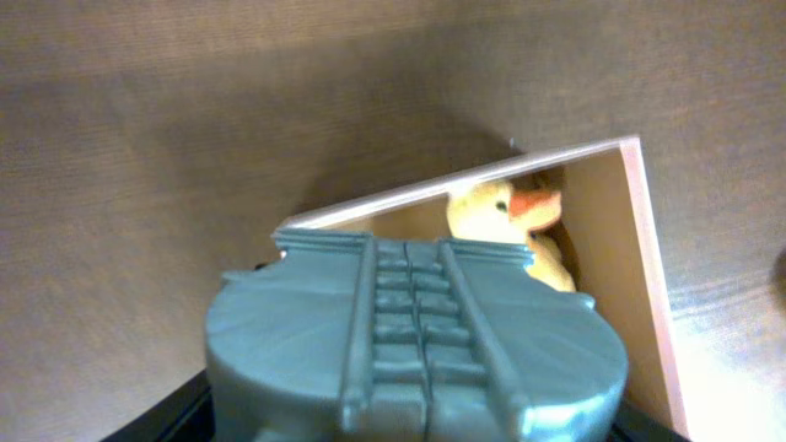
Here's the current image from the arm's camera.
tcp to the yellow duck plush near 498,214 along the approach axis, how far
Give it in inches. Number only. 6.0
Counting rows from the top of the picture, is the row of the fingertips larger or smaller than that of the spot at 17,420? smaller
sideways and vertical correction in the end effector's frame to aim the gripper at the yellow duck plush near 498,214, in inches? right by 2.5, down by 1.3
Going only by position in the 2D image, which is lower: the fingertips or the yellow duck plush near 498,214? the fingertips
